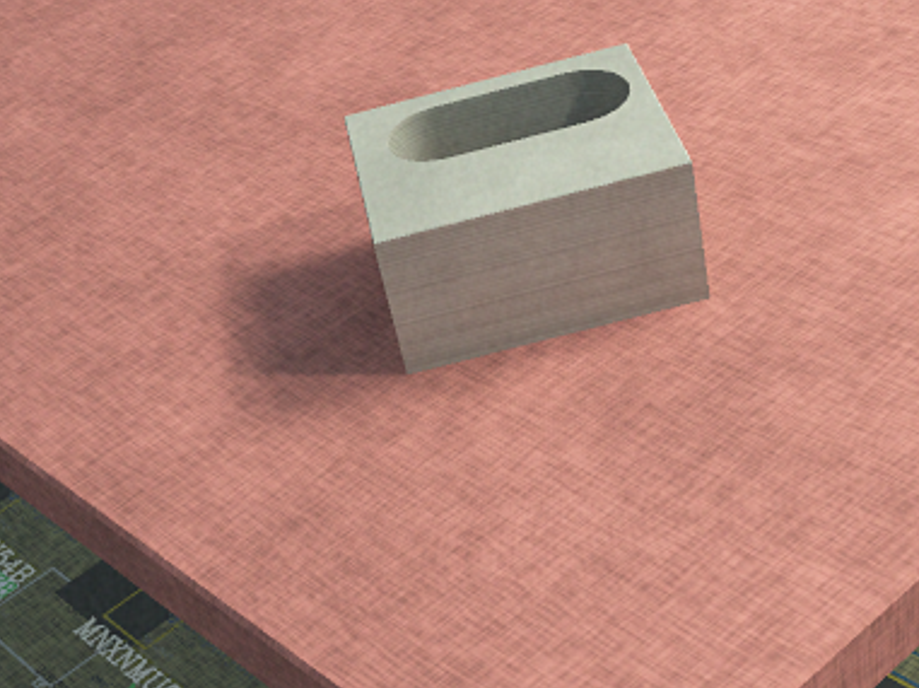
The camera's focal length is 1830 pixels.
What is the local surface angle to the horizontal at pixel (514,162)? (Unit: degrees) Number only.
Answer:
0
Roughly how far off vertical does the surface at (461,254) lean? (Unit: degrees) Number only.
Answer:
0
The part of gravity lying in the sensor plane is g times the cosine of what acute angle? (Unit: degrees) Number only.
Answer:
35
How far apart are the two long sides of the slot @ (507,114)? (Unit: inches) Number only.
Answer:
1.6
